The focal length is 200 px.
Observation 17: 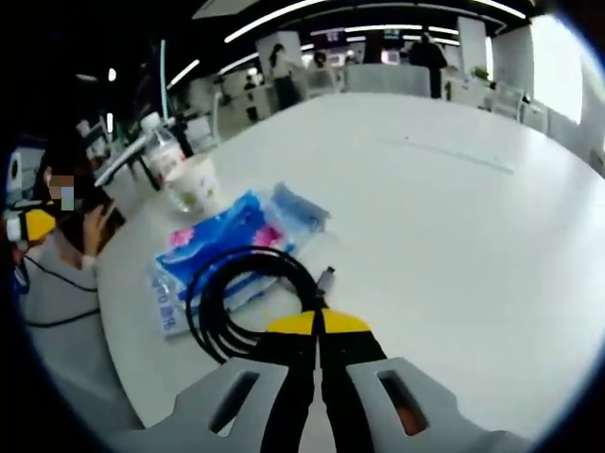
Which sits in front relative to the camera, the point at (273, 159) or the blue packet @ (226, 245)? blue packet @ (226, 245)
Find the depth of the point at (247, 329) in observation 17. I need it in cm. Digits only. 14.2
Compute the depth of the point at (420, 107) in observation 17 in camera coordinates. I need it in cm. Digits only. 51.9
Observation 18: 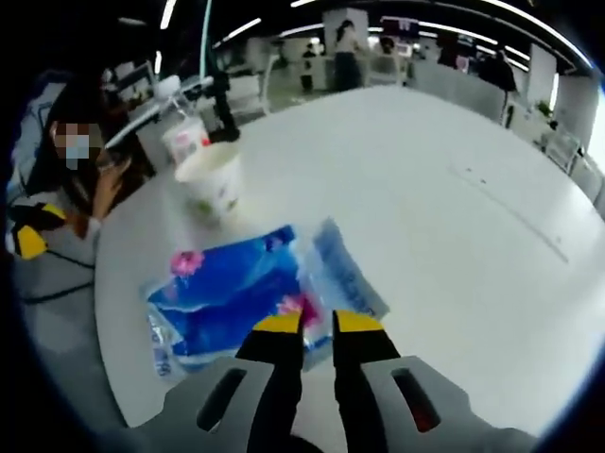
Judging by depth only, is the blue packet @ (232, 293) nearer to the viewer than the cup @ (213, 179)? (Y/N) Y
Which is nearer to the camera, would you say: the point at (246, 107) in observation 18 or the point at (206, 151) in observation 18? point at (206, 151) in observation 18
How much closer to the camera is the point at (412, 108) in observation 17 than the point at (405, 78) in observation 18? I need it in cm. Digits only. 142.0
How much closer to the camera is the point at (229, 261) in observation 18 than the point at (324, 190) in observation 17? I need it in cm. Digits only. 9.7
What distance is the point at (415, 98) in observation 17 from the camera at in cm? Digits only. 64.4
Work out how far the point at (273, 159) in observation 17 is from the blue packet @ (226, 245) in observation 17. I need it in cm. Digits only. 23.4
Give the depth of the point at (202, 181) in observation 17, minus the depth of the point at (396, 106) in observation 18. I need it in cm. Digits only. -23.7
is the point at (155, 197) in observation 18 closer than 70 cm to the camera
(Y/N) Y
